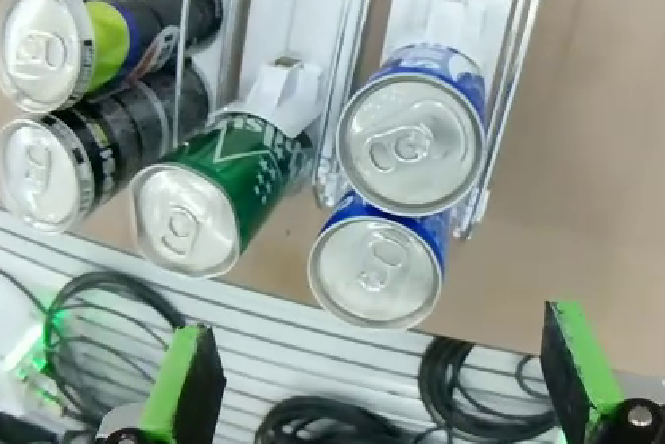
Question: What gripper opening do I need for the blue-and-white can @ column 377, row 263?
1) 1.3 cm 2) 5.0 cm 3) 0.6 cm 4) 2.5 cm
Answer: 2

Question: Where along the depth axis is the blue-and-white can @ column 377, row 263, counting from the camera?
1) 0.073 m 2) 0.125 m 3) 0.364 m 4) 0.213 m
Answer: 4

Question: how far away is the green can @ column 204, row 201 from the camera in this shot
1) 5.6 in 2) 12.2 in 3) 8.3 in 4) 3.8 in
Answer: 3

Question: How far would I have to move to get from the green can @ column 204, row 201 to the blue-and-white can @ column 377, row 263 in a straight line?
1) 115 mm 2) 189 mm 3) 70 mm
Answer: 3

